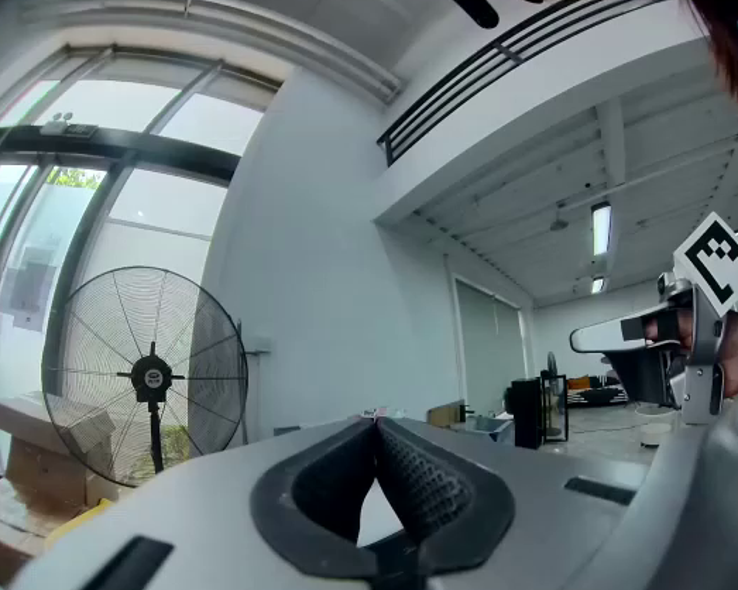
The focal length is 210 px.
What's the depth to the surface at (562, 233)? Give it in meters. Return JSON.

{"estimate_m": 2.49}

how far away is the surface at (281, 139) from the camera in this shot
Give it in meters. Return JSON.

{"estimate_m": 1.62}

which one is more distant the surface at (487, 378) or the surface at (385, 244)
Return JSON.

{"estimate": "surface at (487, 378)"}

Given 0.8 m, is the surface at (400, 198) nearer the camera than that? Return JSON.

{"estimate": false}

